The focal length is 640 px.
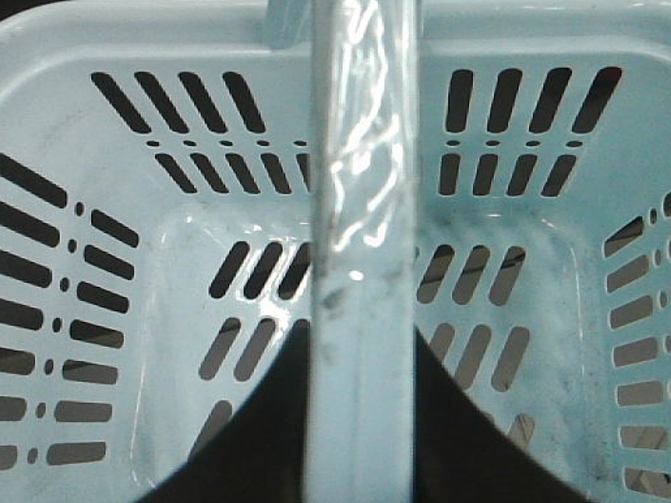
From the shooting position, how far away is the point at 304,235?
0.347m

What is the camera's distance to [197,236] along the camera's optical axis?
343mm

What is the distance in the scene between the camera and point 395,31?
93 millimetres

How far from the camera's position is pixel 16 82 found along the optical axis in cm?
22.6

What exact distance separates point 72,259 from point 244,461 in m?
0.228

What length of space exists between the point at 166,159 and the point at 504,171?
15.6 cm

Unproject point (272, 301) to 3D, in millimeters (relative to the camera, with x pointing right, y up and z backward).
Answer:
(-31, -26, -333)

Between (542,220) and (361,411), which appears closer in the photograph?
(361,411)

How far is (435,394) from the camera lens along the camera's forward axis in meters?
0.092

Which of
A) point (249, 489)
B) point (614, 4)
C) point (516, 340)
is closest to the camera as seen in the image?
point (249, 489)

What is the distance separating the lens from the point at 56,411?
28.2 cm

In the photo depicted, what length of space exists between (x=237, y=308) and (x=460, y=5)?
0.633ft

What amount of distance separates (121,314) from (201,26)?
159 millimetres

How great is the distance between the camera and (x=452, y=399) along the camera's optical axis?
90mm

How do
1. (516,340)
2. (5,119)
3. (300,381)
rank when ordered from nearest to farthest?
(300,381) → (5,119) → (516,340)

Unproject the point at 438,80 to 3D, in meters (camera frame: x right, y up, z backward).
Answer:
(0.036, 0.060, -0.220)

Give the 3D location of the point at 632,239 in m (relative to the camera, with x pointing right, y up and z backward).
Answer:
(0.128, 0.005, -0.275)

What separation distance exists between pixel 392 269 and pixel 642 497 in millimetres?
223

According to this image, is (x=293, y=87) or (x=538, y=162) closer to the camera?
(x=293, y=87)

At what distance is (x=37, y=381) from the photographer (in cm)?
26.5

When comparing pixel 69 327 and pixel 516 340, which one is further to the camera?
pixel 516 340

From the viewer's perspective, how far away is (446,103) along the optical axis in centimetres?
23.4
